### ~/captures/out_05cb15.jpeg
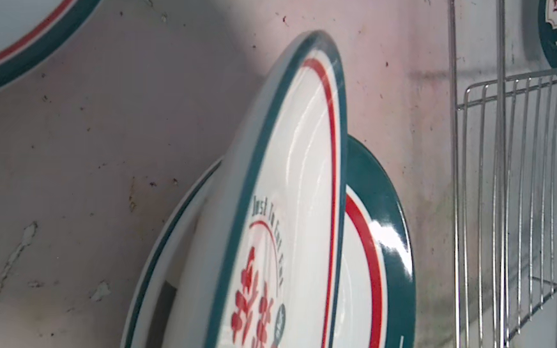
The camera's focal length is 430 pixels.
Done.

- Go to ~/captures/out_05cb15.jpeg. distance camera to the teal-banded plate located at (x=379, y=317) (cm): 26.5
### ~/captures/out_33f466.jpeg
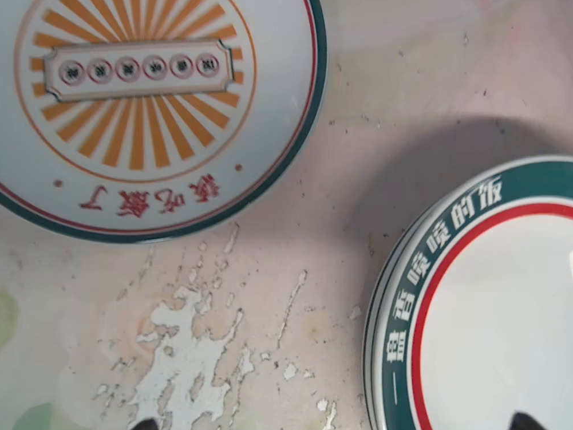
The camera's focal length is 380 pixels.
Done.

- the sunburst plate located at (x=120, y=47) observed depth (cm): 20.3
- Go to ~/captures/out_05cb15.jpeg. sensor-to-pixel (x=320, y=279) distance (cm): 18.4
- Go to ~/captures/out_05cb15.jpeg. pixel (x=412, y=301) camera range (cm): 28.1
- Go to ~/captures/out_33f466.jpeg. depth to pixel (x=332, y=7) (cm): 24.1
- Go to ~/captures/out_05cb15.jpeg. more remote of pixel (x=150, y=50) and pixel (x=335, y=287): pixel (x=335, y=287)
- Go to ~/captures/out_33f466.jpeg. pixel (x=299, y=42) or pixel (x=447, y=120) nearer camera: pixel (x=299, y=42)
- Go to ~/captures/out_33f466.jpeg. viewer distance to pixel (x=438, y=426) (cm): 20.0
